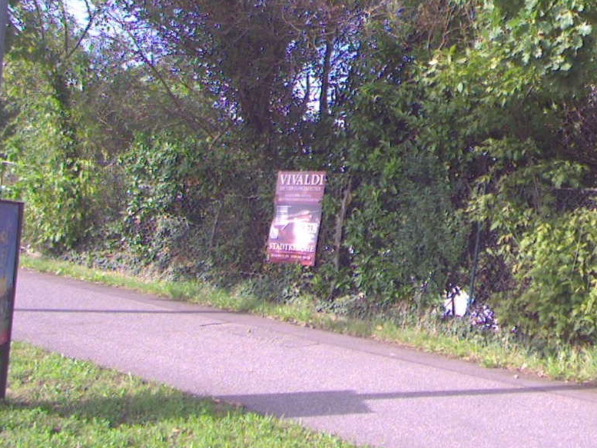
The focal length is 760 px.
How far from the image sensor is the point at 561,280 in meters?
7.27

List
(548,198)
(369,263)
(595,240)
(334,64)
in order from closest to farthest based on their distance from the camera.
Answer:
(595,240)
(548,198)
(369,263)
(334,64)

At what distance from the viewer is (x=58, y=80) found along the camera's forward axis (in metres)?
13.4

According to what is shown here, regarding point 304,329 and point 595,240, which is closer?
point 595,240

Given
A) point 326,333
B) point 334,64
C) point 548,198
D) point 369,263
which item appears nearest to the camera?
point 548,198

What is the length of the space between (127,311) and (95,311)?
13.9 inches

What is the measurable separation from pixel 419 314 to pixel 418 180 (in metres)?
1.65

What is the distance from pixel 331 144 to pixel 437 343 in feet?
11.9

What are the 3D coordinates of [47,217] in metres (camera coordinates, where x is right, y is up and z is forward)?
(-3.78, 0.07, 12.58)

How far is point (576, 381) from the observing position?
22.5 ft

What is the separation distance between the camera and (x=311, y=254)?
9869mm

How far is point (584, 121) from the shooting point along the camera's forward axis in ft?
30.3

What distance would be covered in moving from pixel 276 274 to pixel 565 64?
22.1 feet

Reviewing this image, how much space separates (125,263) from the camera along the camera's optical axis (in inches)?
483

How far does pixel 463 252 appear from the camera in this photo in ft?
27.2

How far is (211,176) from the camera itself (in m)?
11.3

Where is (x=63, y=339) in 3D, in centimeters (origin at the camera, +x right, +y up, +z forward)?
(-213, -104, 751)

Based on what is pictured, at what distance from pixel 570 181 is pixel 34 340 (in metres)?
5.40

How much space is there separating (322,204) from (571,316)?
369 cm

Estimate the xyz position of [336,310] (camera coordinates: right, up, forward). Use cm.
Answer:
(49, -103, 943)

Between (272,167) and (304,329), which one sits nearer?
(304,329)

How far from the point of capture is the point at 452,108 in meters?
8.48
